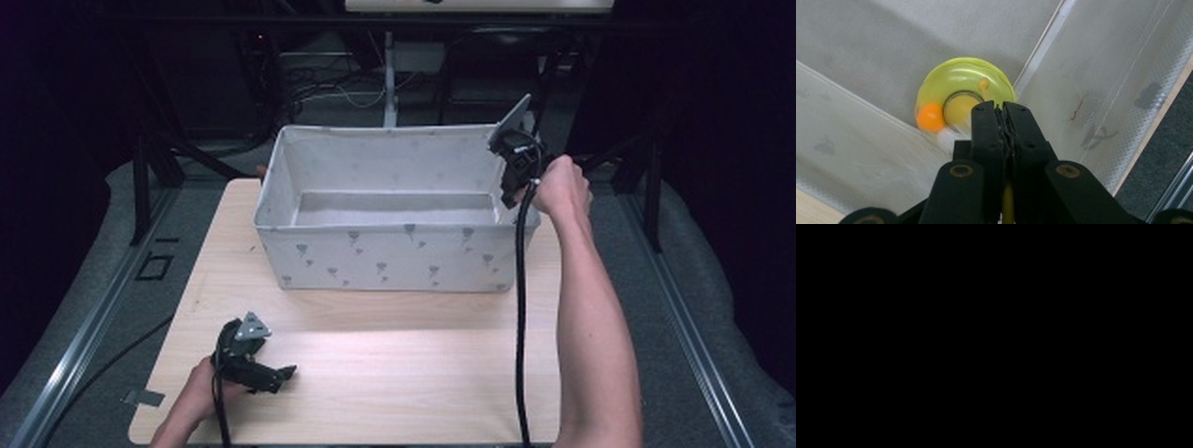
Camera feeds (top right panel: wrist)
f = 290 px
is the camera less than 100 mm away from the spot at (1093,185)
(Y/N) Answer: Y
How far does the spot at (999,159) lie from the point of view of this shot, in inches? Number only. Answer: 3.3
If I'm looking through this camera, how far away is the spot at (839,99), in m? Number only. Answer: 0.249
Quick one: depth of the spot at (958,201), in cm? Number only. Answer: 6.3
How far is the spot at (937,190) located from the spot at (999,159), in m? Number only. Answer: 0.023
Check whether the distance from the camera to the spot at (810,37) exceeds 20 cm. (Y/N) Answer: Y
